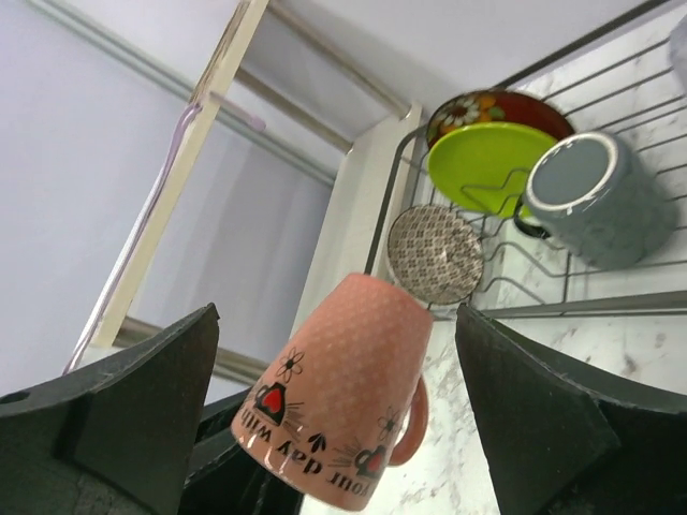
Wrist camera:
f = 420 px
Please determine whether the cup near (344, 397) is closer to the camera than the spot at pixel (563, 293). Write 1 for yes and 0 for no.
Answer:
1
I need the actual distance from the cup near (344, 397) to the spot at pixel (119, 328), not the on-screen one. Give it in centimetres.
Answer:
~30cm
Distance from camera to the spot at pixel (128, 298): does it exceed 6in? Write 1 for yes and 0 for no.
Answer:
1
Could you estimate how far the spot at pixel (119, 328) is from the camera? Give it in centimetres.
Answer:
Close to 38cm.
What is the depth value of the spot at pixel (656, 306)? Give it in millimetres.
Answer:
The camera is 328mm from the spot at pixel (656, 306).
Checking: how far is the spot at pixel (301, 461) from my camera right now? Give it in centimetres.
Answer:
Maybe 16cm.
